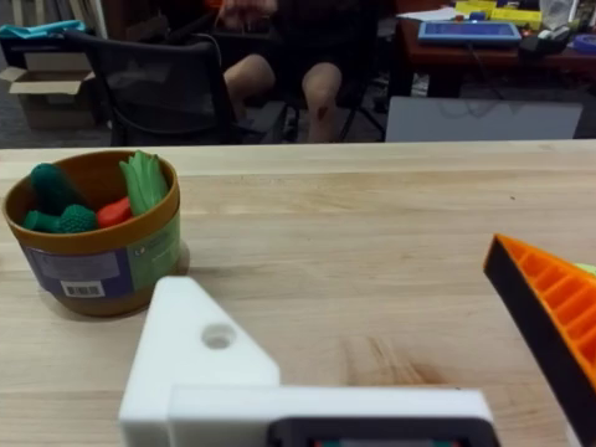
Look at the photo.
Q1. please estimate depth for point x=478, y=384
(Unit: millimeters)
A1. Maybe 344 millimeters.

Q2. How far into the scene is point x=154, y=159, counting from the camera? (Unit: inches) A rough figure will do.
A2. Close to 16 inches.

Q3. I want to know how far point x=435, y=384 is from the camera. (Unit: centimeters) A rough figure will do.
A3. Close to 34 centimeters.

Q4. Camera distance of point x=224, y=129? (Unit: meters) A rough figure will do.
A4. The camera is 1.26 meters from point x=224, y=129.

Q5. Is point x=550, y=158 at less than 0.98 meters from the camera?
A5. Yes

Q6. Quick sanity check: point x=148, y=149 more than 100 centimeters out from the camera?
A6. No

